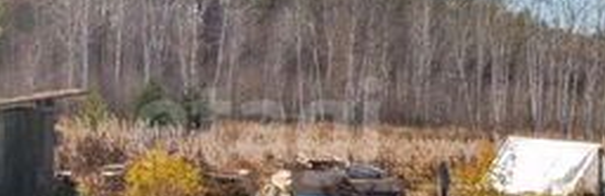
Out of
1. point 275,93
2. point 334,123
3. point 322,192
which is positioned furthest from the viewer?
point 275,93

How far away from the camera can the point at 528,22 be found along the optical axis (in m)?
46.5

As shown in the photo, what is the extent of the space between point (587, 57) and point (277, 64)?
1235 centimetres

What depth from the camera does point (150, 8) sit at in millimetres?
43219

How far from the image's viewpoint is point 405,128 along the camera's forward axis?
40523 mm

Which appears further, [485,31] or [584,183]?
[485,31]

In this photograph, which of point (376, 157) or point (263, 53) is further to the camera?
point (263, 53)

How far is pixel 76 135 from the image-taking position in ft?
68.3

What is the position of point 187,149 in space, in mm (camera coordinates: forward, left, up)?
(20862, 2032, -919)

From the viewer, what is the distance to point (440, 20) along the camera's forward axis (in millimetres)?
49990

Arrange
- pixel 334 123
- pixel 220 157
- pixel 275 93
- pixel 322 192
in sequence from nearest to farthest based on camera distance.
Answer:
pixel 322 192
pixel 220 157
pixel 334 123
pixel 275 93

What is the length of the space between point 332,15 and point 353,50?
6.98 feet

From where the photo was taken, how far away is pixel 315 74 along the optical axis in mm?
48807

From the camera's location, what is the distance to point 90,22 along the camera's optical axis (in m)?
42.2

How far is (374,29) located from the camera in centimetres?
4937

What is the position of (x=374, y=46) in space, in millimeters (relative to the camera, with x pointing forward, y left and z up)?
(48404, -2950, 2138)

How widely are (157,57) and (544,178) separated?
25907mm

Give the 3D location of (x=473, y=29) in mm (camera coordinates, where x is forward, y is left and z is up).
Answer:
(49807, -7205, 2894)

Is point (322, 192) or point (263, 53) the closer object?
point (322, 192)

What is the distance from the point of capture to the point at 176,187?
14854 millimetres

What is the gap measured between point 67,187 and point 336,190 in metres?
3.87

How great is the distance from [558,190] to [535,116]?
2530 cm

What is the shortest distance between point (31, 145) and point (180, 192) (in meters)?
1.95
